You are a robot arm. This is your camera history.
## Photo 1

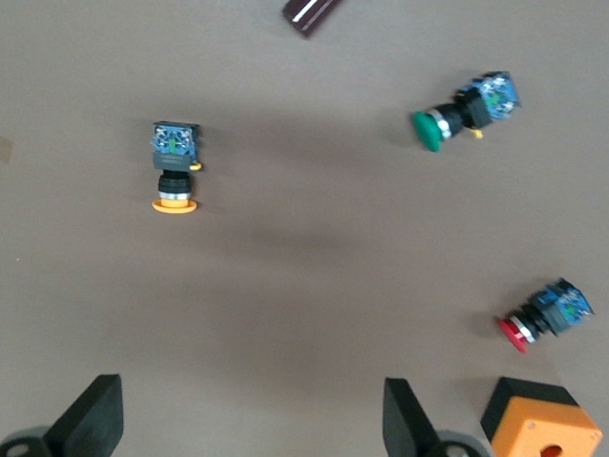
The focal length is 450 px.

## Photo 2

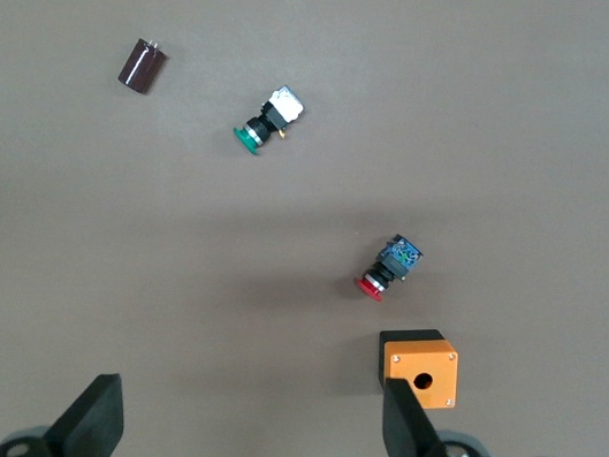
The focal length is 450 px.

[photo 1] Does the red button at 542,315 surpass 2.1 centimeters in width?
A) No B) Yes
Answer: B)
